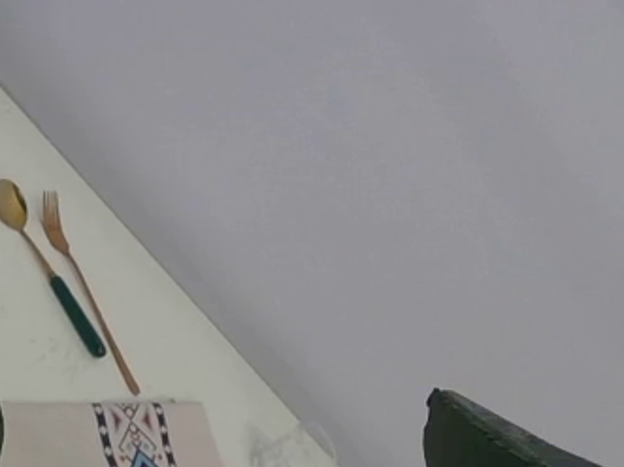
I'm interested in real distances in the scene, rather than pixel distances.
Query: Kindly provide the distance between point (66,140) and point (355,262).
Result: Somewhere around 346 millimeters.
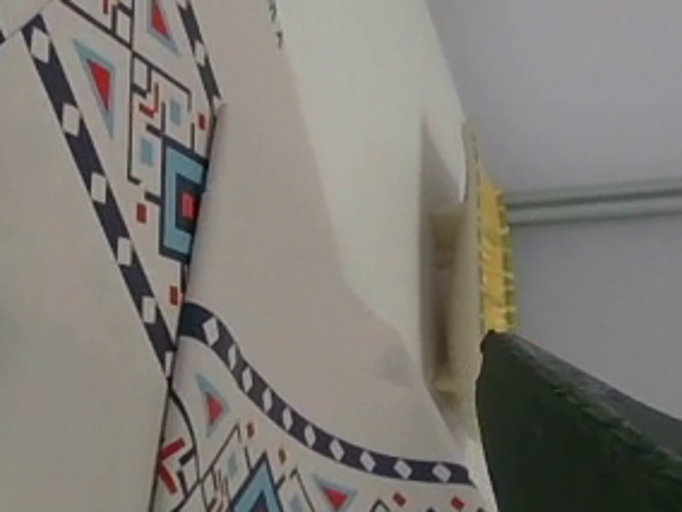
Query: Kindly provide the distance between point (572,68) and point (279,18).
Result: Somewhere around 462 millimeters.
